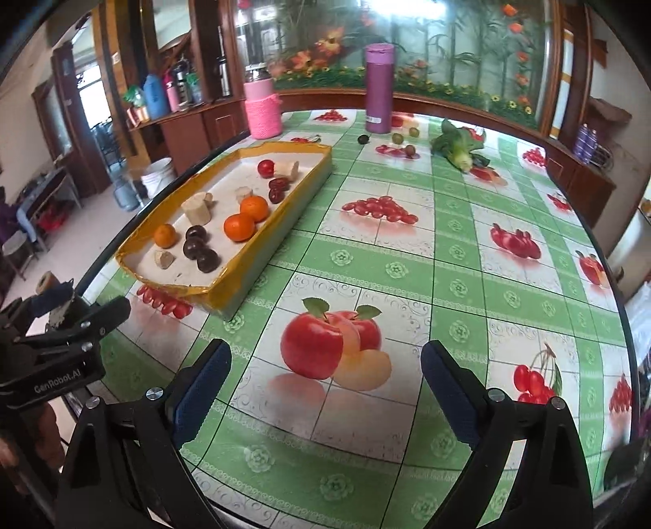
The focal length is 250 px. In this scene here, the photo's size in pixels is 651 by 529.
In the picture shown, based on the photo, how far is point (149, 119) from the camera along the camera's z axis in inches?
49.09

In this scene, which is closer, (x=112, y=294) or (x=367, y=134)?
(x=112, y=294)

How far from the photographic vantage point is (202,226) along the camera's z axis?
276mm

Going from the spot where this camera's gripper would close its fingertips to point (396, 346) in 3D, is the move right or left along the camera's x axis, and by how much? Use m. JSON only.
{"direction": "right", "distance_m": 0.058}

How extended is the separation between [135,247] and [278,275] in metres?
0.203

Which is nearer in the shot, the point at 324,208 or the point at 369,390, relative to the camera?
the point at 369,390

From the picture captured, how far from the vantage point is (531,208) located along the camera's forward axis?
316 millimetres

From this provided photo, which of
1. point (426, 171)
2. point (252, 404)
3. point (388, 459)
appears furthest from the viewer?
point (426, 171)

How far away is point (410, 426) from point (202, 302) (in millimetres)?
189

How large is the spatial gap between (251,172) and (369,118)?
1.010ft

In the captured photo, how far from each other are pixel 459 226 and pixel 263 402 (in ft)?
0.961

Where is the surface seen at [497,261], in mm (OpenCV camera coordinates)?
(205, -12, 243)

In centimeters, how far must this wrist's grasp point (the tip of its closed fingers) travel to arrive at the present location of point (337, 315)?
8.0

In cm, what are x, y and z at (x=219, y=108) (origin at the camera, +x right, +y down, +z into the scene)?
(-62.7, -97.8, 117.6)

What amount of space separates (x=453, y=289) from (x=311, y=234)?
16.5 centimetres

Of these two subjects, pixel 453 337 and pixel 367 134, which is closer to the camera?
pixel 453 337

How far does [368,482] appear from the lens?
123 millimetres

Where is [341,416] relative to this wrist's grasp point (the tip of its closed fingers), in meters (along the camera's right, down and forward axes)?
(0.012, 0.066, 0.027)

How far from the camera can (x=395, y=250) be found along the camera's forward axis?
0.258m

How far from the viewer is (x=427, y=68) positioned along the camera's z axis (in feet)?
2.904

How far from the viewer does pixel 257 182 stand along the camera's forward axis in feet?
1.200

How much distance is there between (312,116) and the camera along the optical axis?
612 millimetres

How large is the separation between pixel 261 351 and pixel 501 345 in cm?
21.2

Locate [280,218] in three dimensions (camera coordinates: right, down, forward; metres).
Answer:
(-0.042, -0.052, 0.237)

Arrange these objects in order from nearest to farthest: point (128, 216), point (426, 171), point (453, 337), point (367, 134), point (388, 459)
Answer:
1. point (388, 459)
2. point (453, 337)
3. point (426, 171)
4. point (367, 134)
5. point (128, 216)

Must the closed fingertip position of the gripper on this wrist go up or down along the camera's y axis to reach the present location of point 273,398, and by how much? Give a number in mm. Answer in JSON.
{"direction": "down", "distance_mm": 58}

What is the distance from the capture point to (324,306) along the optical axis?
0.216 m
